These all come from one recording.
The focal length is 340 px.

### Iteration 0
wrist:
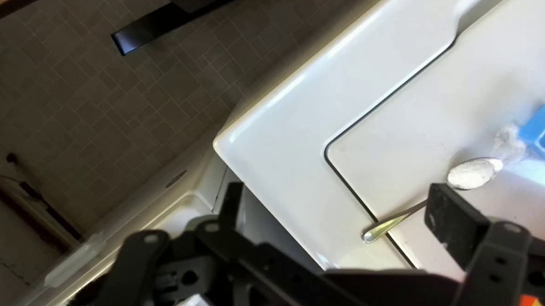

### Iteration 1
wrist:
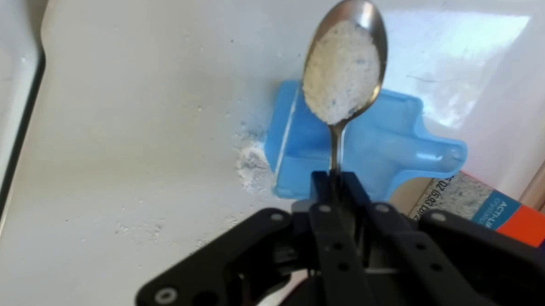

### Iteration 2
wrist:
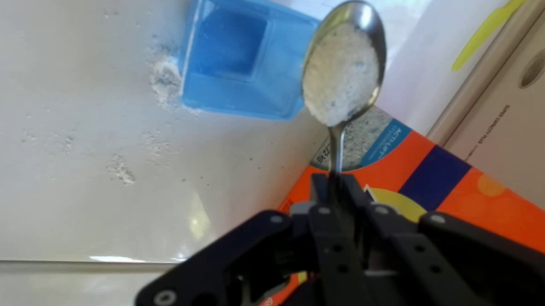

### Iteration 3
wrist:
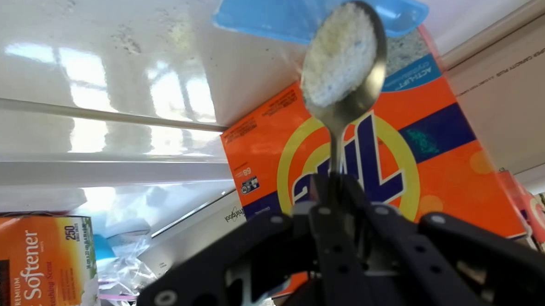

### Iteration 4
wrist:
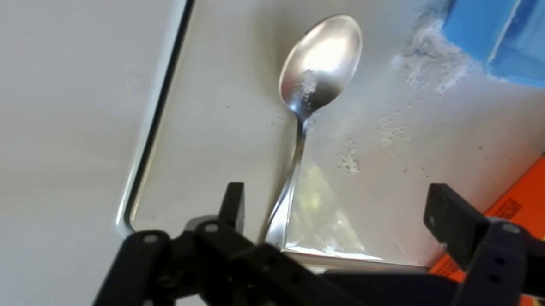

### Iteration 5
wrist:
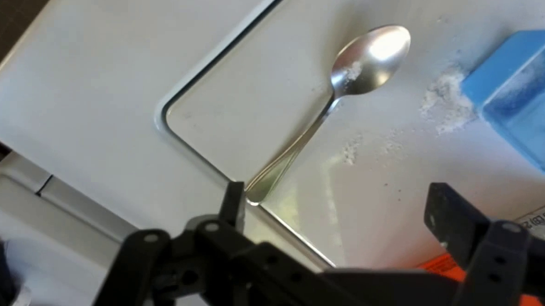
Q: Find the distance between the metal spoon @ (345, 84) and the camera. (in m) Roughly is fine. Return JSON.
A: {"value_m": 0.23}
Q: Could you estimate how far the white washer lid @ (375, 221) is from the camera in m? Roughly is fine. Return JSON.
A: {"value_m": 0.30}
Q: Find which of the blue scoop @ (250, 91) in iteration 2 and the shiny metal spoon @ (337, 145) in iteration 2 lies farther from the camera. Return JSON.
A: {"value": "blue scoop"}
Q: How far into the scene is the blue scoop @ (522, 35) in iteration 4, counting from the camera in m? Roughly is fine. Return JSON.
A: {"value_m": 0.19}
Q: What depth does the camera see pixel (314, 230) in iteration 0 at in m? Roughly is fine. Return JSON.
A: {"value_m": 0.39}
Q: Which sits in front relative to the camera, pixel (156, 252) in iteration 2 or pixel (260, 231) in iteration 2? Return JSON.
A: {"value": "pixel (260, 231) in iteration 2"}
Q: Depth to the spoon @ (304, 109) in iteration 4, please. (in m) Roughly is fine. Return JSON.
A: {"value_m": 0.18}
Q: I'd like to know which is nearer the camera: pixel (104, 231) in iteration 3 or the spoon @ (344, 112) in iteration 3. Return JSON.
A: {"value": "spoon @ (344, 112) in iteration 3"}
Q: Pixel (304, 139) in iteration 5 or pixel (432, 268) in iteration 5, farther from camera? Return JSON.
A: {"value": "pixel (432, 268) in iteration 5"}
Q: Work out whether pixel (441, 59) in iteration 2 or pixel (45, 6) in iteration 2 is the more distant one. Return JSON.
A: {"value": "pixel (441, 59) in iteration 2"}
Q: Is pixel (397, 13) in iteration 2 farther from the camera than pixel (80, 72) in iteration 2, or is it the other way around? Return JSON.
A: {"value": "pixel (397, 13) in iteration 2"}
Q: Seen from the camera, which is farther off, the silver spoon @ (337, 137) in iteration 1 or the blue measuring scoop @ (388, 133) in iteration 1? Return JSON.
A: {"value": "blue measuring scoop"}
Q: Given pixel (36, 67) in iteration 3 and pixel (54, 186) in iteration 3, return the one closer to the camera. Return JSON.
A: {"value": "pixel (36, 67) in iteration 3"}
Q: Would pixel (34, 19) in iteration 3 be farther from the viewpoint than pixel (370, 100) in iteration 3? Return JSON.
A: {"value": true}
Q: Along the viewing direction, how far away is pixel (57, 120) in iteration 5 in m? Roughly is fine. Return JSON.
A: {"value_m": 0.23}
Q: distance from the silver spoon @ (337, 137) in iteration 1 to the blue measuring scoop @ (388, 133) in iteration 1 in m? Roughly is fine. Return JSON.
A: {"value_m": 0.05}
